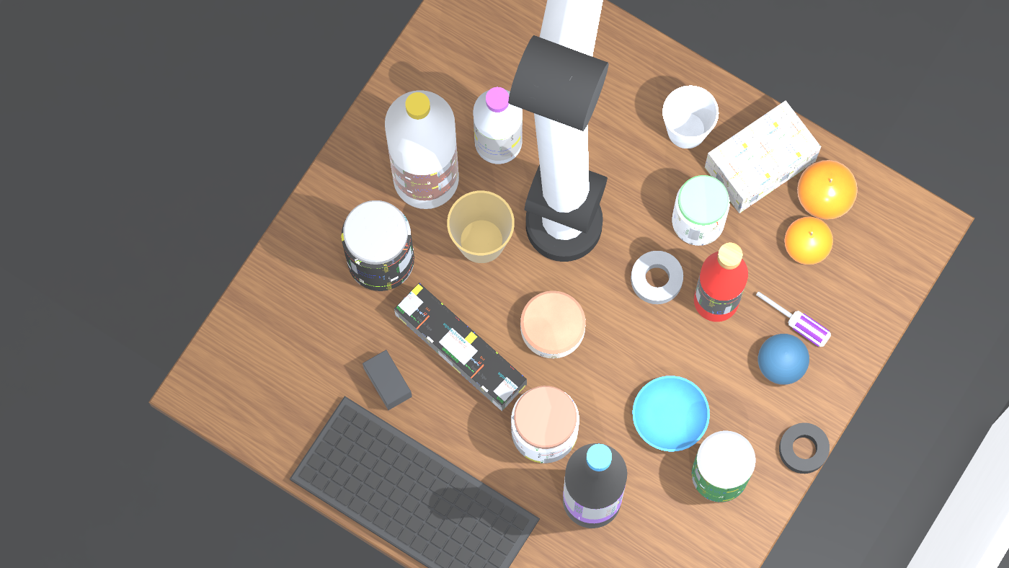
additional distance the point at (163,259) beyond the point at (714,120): 1.0 m
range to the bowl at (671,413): 3.4 m
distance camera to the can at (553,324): 3.4 m
